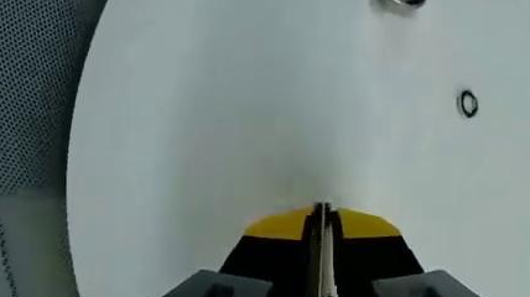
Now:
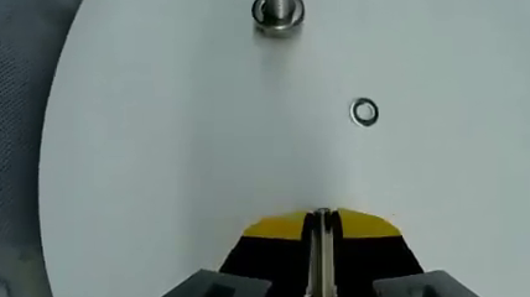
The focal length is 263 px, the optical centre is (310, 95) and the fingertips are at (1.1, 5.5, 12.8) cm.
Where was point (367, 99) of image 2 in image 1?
[468, 91]
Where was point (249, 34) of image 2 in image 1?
[361, 2]
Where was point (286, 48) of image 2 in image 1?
[402, 25]
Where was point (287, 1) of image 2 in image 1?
out of view
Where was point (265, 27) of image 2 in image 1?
out of view
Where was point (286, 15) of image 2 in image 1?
out of view
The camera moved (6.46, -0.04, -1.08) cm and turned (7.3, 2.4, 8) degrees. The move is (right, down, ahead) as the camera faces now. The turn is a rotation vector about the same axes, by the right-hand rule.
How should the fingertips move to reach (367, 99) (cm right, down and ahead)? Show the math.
Same point in image 1: (468, 91)
Lens distortion: too large to triangulate
Depth ≈ 17.0 cm
Right of the camera = (x - centre x) × depth / focal length = (367 - 310) × 17.0 / 263 = 3.7 cm
Down from the camera = (y - centre y) × depth / focal length = (99 - 95) × 17.0 / 263 = 0.3 cm
Offset = (right, down, depth) - fingertips = (3.7, 0.3, 17.0) - (1.1, 5.5, 12.8) = (2.6, -5.2, 4.2) cm
Is that point where the fingertips would close? no
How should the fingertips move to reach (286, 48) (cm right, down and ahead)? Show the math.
Same point in image 1: (402, 25)
Lens distortion: small
With the camera's turn undone = (402, 25) rotated by (-7.3, -2.4, -8) degrees = (380, 50)
Shift in x = 380 - 286 = 94 px
Pixels from centre = 380 - 310 = 70 px
Depth = (focal length × move right - pixels from centre × move ahead) / shift = (263 × 6.46 - 70 × (-1.08)) / 94 = (1698.98 - (-75.6)) / 94 = 1774.58 / 94 = 18.9 cm
Right of the camera = (x - centre x) × depth / focal length = (286 - 310) × 18.9 / 263 = -1.7 cm
Down from the camera = (y - centre y) × depth / focal length = (48 - 95) × 18.9 / 263 = -3.4 cm
Offset = (right, down, depth) - fingertips = (-1.7, -3.4, 18.9) - (1.1, 5.5, 12.8) = (-2.8, -8.9, 6.1) cm
Is that point where the fingertips would close? no
